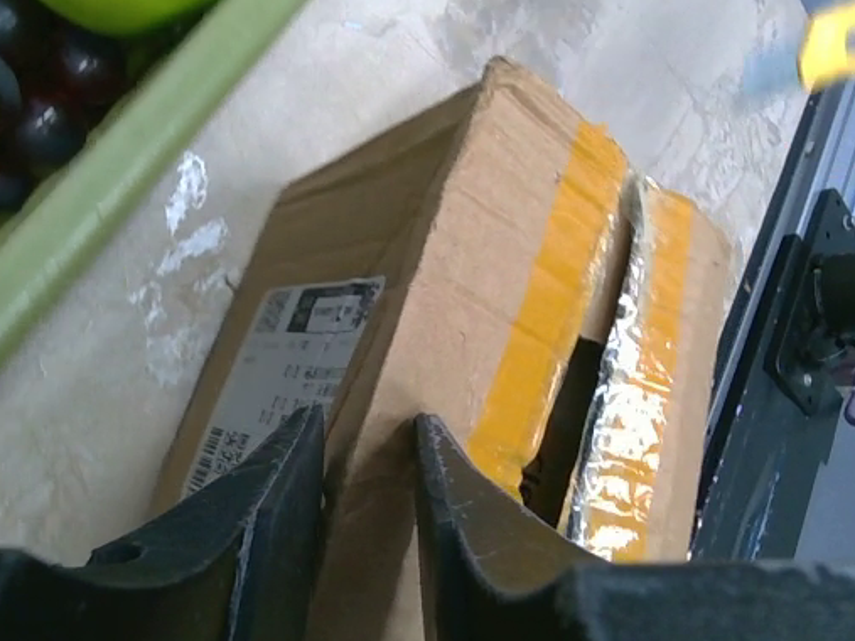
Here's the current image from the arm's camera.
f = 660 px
Operator: Hey, could you tell me where the white label sits relative to the gripper camera? Give me x, y, z in inches, with the axes defined as x right, y down, z forward.
Robot: (-1.2, 0.5, 7.4)
